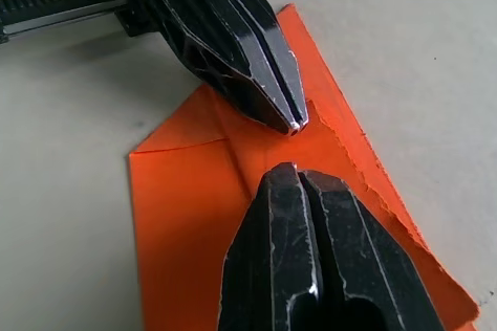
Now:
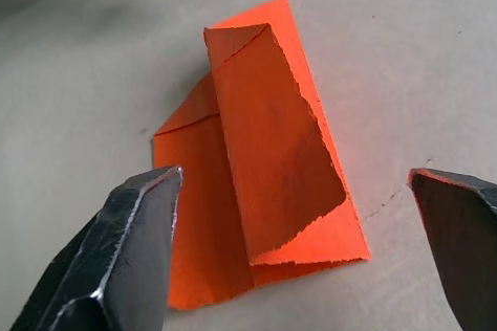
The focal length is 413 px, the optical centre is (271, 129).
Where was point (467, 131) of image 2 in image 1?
out of view
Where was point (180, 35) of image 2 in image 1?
hidden
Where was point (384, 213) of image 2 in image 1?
[481, 297]
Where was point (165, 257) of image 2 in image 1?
on the gripper
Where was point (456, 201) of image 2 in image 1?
on the gripper
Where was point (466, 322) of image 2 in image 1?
on the gripper
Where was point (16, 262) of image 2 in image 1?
out of view
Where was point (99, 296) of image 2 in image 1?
on the gripper
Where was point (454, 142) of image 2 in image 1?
out of view
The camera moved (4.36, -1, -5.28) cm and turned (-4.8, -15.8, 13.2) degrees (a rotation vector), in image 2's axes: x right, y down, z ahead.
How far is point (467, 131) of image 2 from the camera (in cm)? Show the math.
Match in image 1: out of view, so can't triangulate
Depth ~ 14.1 cm
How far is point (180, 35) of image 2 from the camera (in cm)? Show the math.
Match in image 1: hidden, so can't triangulate
Depth ~ 21.5 cm
